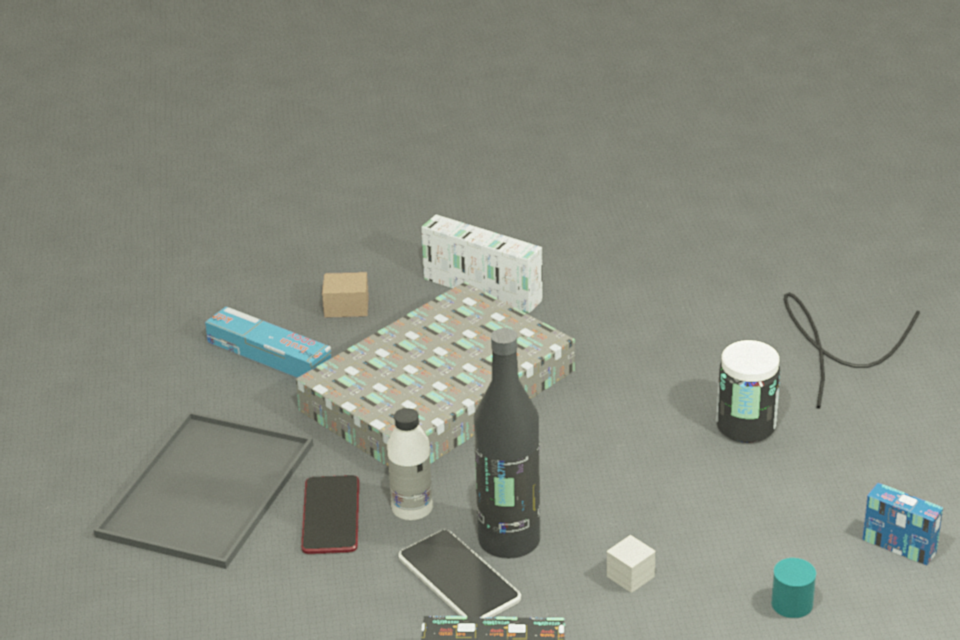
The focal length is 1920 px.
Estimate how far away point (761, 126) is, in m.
3.155
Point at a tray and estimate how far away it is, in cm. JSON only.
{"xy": [205, 489], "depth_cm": 242.1}
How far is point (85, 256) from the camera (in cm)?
288.5
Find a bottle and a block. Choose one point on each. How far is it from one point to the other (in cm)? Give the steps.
Bottle: pixel (507, 457), depth ≈ 221.4 cm
Block: pixel (630, 564), depth ≈ 222.9 cm
Gap in the image plane ≈ 19.0 cm
Depth gap = 222.9 - 221.4 = 1.5 cm
Total distance = sqrt(gap in the image plane^2 + depth gap^2) = sqrt(19.0^2 + 1.5^2) = 19.1 cm
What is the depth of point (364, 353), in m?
2.567
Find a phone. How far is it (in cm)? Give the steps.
Location: (330, 514)
Edge pixels: (303, 513), (358, 515)
Apparent size = sqrt((358 - 303)^2 + (515 - 513)^2) = 55 px
Actual size ≈ 6.8 cm
Distance from the camera = focal length * actual size / apparent size = 1920 * 6.8 / 55 = 237.4 cm
